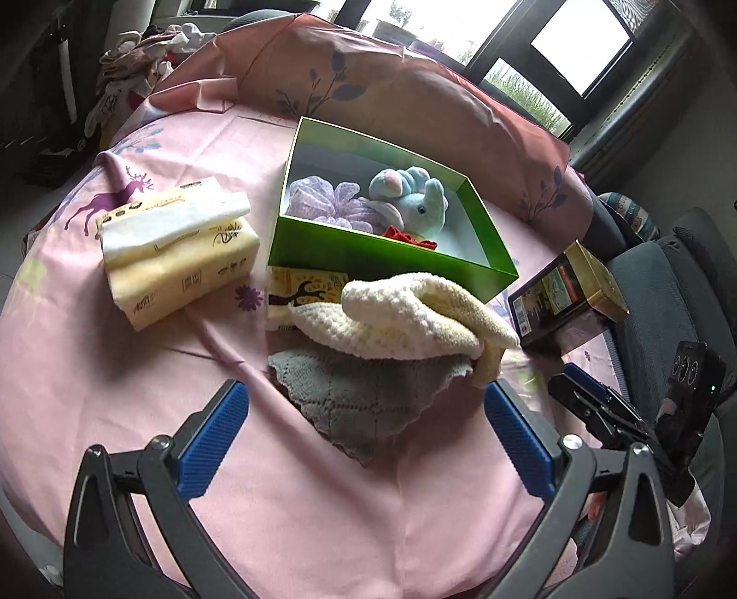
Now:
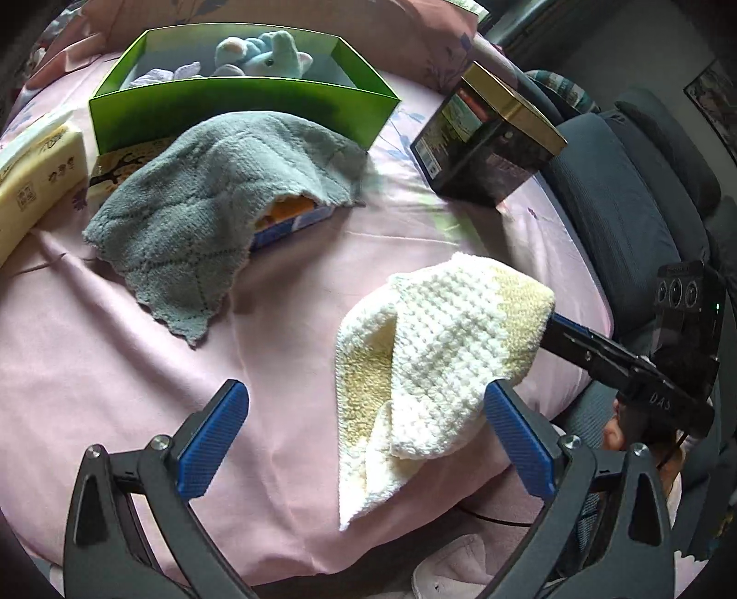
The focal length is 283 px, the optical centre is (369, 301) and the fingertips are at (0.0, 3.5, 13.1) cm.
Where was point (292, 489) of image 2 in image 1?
[410, 559]
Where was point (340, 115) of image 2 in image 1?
[472, 280]
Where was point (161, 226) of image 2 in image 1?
[349, 377]
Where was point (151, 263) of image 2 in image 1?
[335, 403]
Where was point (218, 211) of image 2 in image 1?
[402, 379]
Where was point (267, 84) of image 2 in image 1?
[431, 256]
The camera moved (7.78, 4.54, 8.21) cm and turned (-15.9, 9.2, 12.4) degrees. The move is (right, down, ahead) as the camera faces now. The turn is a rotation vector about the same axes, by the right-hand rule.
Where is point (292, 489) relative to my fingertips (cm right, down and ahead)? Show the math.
Match in image 1: (410, 559)
Lens distortion: too large to triangulate
Depth ≈ 12.0 cm
Right of the camera ≈ -4.0 cm
Down from the camera ≈ 9.8 cm
Offset = (right, down, depth) - fingertips = (-4.0, 9.8, 12.0) - (0.0, 3.5, 13.1) = (-4.0, 6.3, -1.1) cm
Would closing now pinch that exact spot? no
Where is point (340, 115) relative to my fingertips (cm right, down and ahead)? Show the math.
Match in image 1: (472, 280)
Lens distortion: too large to triangulate
Depth ≈ 21.3 cm
Right of the camera ≈ -2.6 cm
Down from the camera ≈ -16.7 cm
Offset = (right, down, depth) - fingertips = (-2.6, -16.7, 21.3) - (0.0, 3.5, 13.1) = (-2.6, -20.2, 8.2) cm
Would closing now pinch that exact spot? no
